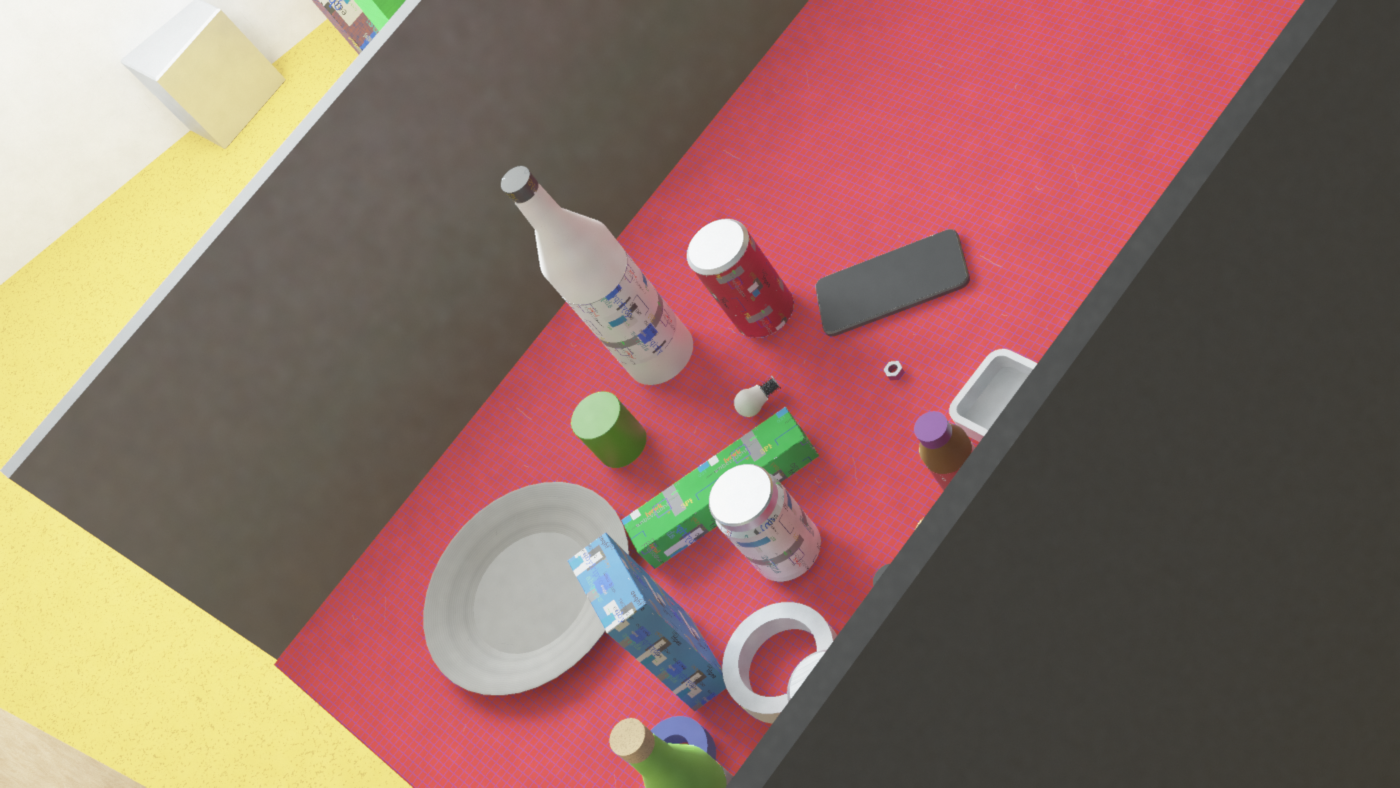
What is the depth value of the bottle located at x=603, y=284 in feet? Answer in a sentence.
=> I'd estimate 5.7 ft.
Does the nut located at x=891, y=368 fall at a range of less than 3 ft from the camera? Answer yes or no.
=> no
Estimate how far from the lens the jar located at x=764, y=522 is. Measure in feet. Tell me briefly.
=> 5.2 ft.
